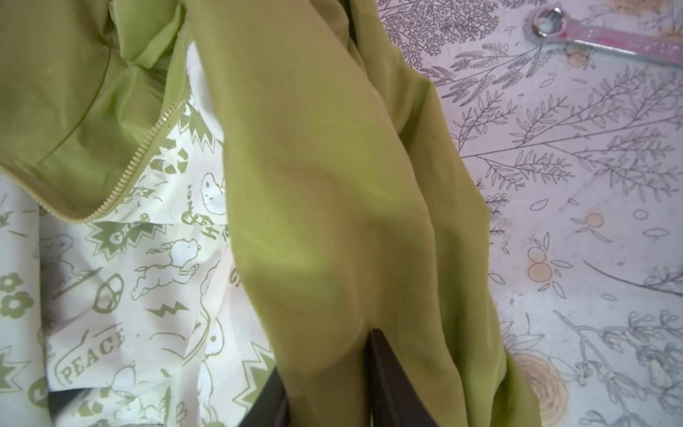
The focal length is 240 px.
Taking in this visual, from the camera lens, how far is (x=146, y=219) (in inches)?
7.54

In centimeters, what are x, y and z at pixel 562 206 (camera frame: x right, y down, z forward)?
(14.1, -0.1, 14.9)

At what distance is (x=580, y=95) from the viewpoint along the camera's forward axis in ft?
0.502

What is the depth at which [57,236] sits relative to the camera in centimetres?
20.2

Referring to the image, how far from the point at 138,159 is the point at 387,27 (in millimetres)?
206

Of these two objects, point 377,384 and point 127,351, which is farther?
point 127,351

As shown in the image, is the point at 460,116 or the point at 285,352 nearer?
the point at 285,352

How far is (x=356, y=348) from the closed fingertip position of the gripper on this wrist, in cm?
1.9

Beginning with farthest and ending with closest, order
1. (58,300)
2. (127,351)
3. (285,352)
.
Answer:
(58,300), (127,351), (285,352)

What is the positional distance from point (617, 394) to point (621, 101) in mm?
161

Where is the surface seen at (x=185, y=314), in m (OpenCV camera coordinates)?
(-0.116, 0.075, 0.182)

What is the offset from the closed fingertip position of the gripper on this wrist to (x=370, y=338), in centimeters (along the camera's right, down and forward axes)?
(1.3, -0.7, -0.8)

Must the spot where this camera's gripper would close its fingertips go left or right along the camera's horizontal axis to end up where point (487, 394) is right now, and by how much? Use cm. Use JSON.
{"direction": "right", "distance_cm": 7.7}

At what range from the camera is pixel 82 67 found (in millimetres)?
186

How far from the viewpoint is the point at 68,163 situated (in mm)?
186

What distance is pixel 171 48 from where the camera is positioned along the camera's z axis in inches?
7.02

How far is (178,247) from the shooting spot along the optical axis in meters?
0.202

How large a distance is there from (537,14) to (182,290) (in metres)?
0.318

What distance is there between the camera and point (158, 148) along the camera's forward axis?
16.7 cm

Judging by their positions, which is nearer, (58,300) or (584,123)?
(584,123)

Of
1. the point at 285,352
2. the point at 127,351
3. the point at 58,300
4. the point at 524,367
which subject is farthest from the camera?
the point at 58,300

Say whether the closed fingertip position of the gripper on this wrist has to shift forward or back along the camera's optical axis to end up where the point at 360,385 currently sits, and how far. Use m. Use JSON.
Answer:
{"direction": "back", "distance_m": 0.017}

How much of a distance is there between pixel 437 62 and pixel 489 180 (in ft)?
0.293

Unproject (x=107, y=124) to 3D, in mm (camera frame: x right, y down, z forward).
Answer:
(-187, -64, 195)

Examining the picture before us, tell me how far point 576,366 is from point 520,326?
33mm

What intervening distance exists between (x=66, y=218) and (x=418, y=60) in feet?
0.927

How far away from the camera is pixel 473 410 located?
12.1 cm
